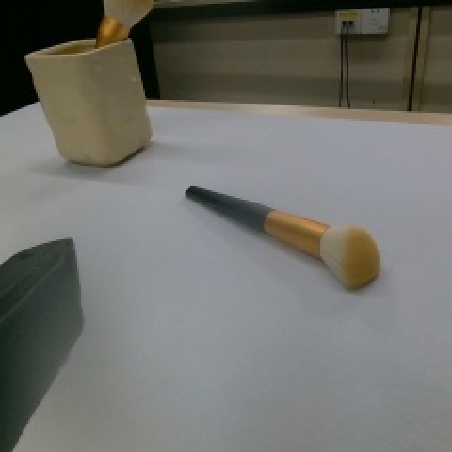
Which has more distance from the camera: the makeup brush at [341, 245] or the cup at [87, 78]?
the cup
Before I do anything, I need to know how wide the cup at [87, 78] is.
94 millimetres
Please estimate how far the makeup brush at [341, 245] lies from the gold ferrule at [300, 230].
34 millimetres
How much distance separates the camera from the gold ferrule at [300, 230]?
251 millimetres
